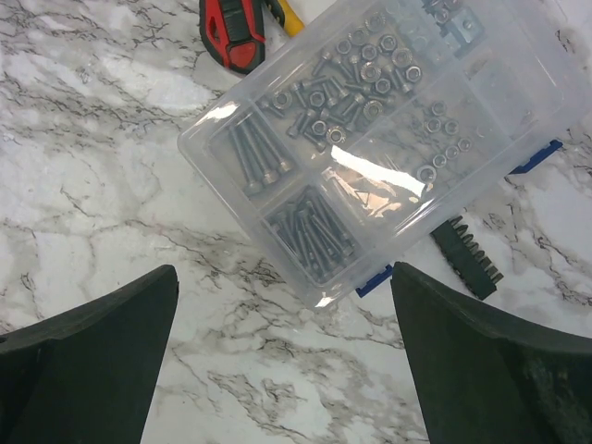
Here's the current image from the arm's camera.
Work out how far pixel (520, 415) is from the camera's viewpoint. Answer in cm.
6.4 centimeters.

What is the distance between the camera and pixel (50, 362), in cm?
7.3 centimeters.

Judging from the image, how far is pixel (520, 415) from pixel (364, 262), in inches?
6.3 inches.

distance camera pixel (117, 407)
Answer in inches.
3.9 inches.

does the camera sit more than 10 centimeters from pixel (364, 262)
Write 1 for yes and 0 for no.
1

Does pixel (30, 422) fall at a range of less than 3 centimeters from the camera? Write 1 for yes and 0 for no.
0

